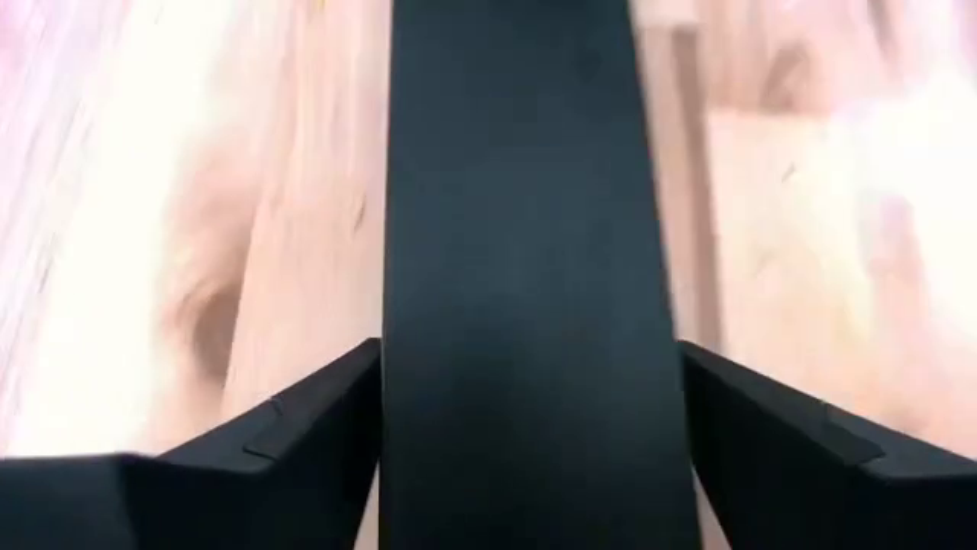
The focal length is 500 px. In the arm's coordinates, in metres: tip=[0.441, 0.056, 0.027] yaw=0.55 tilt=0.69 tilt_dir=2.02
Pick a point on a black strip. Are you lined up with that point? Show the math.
Black strip: pixel (538, 460)
Spot straight below the gripper: (538, 366)
Error right in the image ≈ -0.005 m
Error up in the image ≈ -0.019 m
Image right, in the arm's axes = (cos(yaw), sin(yaw)) = (cos(0.55), sin(0.55)) = (0.853, 0.523)
Image up, in the arm's axes = (-sin(yaw), cos(yaw)) = (-0.523, 0.853)
Move = error right × image right + error up × image up = -0.005 × (0.853, 0.523) + (-0.019) × (-0.523, 0.853) = (0.006, -0.019) m
New position = tip + move = (0.441, 0.056) + (0.006, -0.019) = (0.447, 0.037) m
Distance to move = √(0.006² + (-0.019)²) = 0.01992 m
Lined up (within 0.02 m)? 0.01992 < 0.02, so yes
